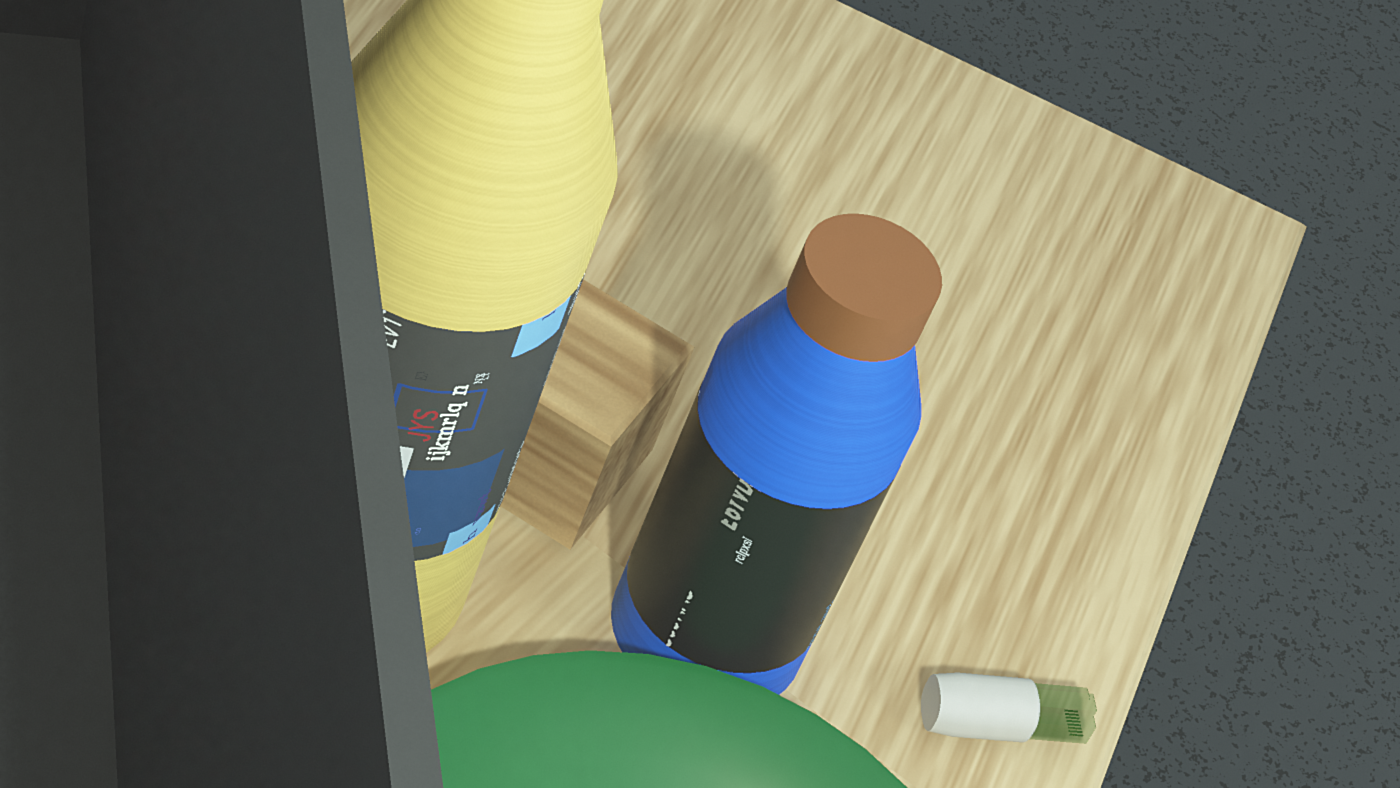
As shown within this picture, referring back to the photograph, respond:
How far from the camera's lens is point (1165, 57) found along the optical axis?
2214mm

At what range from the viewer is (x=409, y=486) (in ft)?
2.201

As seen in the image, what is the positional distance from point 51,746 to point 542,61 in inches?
7.53

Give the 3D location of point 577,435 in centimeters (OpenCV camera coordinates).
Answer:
(-2.8, 0.9, 73.3)

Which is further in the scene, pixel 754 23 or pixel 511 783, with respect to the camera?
pixel 754 23

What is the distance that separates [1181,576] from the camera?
6.206 feet

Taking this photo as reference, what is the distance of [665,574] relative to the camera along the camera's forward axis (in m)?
0.718

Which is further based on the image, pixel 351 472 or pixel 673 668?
pixel 673 668

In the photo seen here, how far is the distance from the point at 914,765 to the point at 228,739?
0.234 metres

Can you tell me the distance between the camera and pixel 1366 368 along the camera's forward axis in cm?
205.9

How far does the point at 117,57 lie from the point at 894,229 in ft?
0.647

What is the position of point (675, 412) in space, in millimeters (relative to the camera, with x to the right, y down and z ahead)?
(-6, 5, 799)

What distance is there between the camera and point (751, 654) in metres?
0.724

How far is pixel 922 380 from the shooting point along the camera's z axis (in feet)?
2.723

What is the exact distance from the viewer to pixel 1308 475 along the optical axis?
77.89 inches

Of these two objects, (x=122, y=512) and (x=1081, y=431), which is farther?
(x=1081, y=431)

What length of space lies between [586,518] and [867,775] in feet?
0.304

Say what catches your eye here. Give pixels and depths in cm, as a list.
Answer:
- bottle [784, 459]: 67.6 cm
